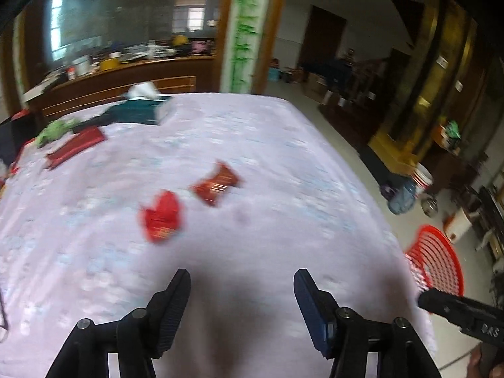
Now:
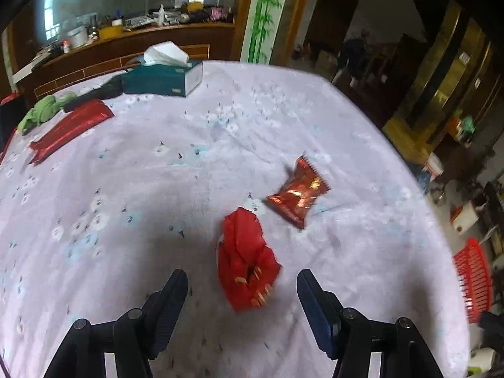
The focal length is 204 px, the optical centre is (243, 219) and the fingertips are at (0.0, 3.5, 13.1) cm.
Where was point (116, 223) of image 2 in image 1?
[101, 204]
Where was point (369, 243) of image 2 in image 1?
[278, 221]
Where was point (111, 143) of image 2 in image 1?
[102, 157]
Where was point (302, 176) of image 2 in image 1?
[218, 173]
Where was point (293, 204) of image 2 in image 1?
[207, 191]
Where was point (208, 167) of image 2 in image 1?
[161, 172]
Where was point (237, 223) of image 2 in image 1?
[160, 198]
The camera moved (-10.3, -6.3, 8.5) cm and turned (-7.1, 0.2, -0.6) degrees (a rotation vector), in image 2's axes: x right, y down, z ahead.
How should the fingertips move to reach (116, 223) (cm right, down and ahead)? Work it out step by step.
Match in image 1: (101, 204)
Lens distortion: too large to triangulate
Depth ≈ 17.9 cm
Right of the camera ≈ -12.8 cm
Down from the camera ≈ 0.3 cm
From the fingertips = (right, down, depth) - fingertips = (-12.8, 0.3, 17.9) - (0.0, 3.5, 13.1) = (-12.8, -3.2, 4.8) cm
If I closed now, would that point be between the fingertips? no
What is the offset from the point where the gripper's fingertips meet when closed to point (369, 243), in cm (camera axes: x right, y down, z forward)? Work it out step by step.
Match in image 1: (278, 221)
Lens distortion: too large to triangulate
Depth ≈ 21.3 cm
Right of the camera ≈ 15.4 cm
Down from the camera ≈ 2.8 cm
From the fingertips = (right, down, depth) - fingertips = (15.4, 2.8, 21.3) - (0.0, 3.5, 13.1) = (15.4, -0.7, 8.2) cm
If I closed now, would that point be between the fingertips? no
